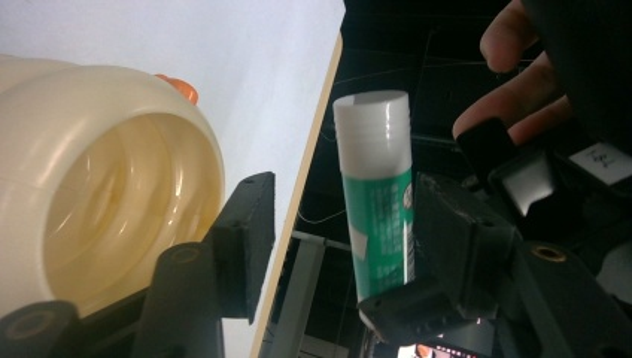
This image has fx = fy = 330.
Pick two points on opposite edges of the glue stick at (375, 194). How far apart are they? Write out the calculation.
Real size ≈ 2.7 cm
Endpoints: (345, 198), (412, 191)
Size in pixels = √((412 − 345)² + (198 − 191)²) = 67 px
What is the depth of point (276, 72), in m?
0.391
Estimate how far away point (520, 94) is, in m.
0.151
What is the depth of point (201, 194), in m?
0.159
